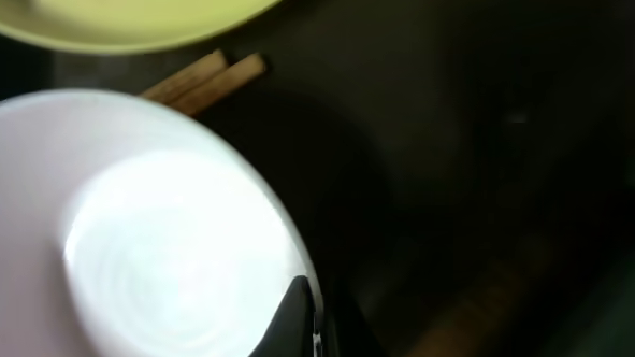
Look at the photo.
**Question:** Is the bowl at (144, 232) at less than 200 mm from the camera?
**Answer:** Yes.

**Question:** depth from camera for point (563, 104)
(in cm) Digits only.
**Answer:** 13.0

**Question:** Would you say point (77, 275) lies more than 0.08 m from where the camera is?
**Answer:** Yes.

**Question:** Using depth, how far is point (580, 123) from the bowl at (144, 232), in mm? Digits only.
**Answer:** 168

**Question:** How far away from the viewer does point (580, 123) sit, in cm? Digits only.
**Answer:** 13.0

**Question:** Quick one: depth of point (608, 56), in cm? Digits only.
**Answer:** 13.0

